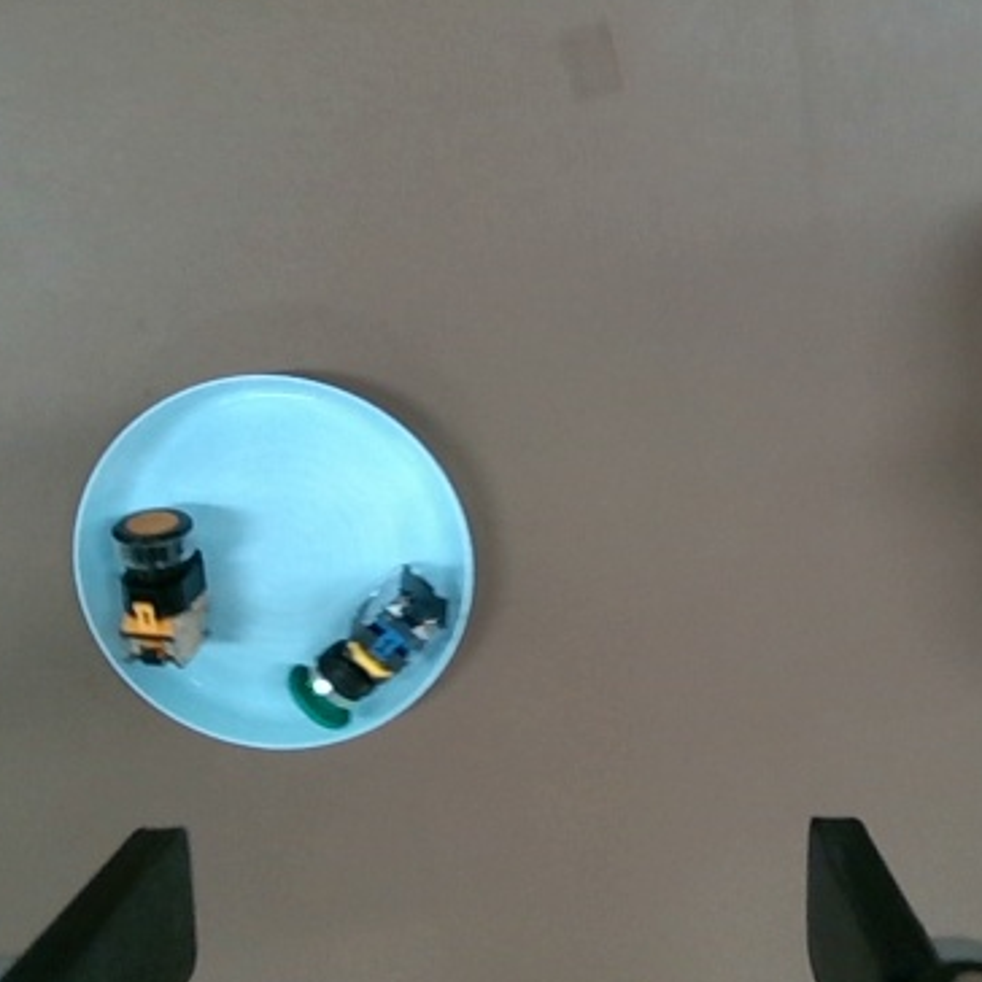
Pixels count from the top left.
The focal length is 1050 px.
What left-right and up-down translation of the end effector aligns it with the light blue plate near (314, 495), leaving depth alone?
(1) right 4.5 inches, up 0.5 inches
(2) left 4.5 inches, up 0.5 inches
(2) left 4.5 inches, up 0.5 inches
Still short of the light blue plate after the jaws advance 30 inches straight ahead?
(1) No
(2) Yes
(1) No
